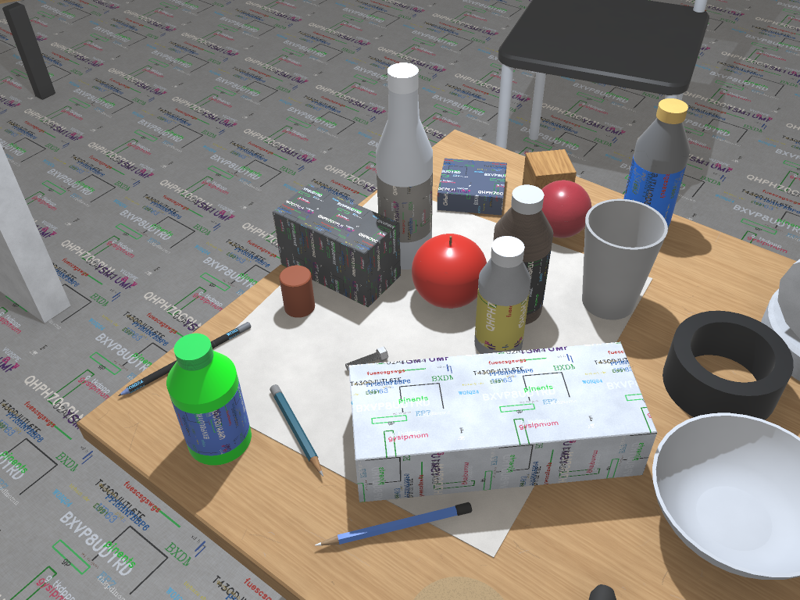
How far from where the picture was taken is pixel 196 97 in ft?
8.619

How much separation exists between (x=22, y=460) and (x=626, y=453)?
1350mm

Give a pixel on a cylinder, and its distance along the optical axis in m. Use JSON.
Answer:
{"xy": [297, 291], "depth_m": 0.821}

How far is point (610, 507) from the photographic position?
0.681 m

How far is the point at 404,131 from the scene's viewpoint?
790 mm

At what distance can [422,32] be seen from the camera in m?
2.936

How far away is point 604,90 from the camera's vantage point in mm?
2613

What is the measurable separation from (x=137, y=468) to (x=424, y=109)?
2.006 meters

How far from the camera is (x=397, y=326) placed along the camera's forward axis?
838 millimetres

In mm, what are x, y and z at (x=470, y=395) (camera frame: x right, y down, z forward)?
(61, 83, 687)

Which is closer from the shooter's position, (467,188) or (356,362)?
(356,362)

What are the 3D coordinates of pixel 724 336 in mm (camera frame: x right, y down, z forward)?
(321, 36, 782)

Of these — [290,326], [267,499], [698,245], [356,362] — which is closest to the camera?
[267,499]

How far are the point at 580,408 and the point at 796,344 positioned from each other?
0.820 feet

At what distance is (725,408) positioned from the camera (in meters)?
0.721

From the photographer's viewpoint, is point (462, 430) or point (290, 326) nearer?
point (462, 430)

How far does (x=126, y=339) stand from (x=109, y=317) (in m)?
0.093

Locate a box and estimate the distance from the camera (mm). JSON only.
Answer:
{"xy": [339, 244], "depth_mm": 820}

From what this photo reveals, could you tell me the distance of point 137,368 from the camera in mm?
1777
